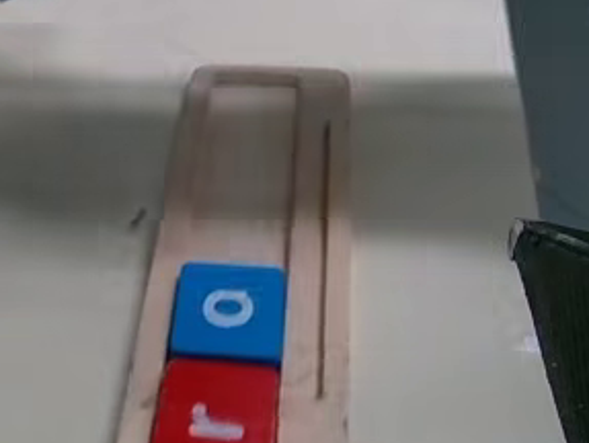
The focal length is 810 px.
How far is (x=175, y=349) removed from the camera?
22.7 centimetres

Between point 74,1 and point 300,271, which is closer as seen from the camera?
point 300,271

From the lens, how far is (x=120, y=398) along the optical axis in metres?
0.23

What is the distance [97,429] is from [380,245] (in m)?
0.10

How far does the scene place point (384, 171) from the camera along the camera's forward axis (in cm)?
28.7

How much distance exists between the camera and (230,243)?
259 millimetres

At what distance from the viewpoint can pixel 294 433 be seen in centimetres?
21.9

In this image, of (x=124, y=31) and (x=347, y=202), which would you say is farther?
(x=124, y=31)

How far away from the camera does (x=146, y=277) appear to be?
0.830ft

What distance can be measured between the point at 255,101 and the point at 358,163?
1.81 inches

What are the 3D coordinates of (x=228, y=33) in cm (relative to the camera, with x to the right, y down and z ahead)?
(-2.8, -7.7, 33.3)

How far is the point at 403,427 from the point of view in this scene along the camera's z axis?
227 mm

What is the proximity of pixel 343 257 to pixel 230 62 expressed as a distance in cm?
10.5

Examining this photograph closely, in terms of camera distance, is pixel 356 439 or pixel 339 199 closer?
pixel 356 439

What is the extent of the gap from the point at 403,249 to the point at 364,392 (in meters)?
0.05

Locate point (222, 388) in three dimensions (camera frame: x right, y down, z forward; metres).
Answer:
(-0.020, 0.045, 0.221)

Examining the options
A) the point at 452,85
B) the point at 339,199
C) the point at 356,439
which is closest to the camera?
the point at 356,439

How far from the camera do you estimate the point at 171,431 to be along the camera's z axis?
8.35 inches

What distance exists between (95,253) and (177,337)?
0.05 m

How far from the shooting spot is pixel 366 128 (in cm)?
30.1

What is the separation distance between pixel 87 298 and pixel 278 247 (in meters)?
0.06

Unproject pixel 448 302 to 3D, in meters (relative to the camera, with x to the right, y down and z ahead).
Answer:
(0.045, 0.024, 0.254)

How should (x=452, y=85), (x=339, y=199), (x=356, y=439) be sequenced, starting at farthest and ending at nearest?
(x=452, y=85) → (x=339, y=199) → (x=356, y=439)
